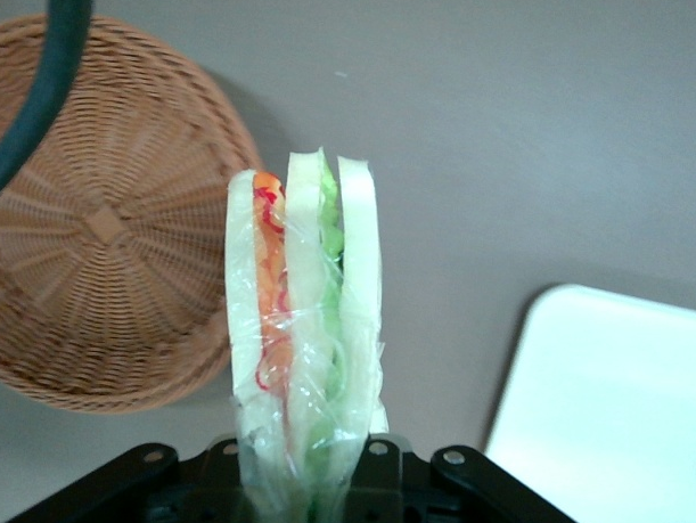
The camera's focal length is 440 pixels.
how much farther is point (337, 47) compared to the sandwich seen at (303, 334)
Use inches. I'd say 8.9 inches.
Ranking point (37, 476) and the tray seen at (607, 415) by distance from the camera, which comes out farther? I'd go with point (37, 476).
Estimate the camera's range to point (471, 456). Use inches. Point (471, 456) sits about 4.3 inches away.
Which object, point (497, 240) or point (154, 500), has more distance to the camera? Probably point (497, 240).
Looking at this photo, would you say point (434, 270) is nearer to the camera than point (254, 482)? no
